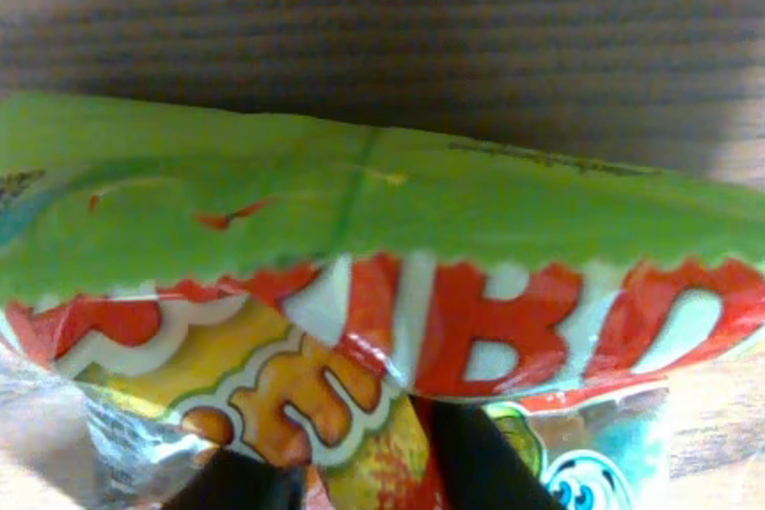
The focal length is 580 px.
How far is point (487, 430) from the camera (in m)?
0.073
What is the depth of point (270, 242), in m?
0.066
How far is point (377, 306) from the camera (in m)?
0.067
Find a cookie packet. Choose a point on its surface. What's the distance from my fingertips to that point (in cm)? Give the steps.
Where the fingertips would meet: at (358, 406), depth ≈ 9.5 cm
Cookie packet: at (277, 272), depth ≈ 6.5 cm
Forward = object depth − fingertip depth = 6.5 − 9.5 = -3.0 cm
Right of the fingertips ≈ -0.9 cm
Down from the fingertips ≈ -2.6 cm
Distance = √(forward² + right² + down²) = √((-3.0)² + (-0.9)² + (-2.6)²) = 4.1 cm
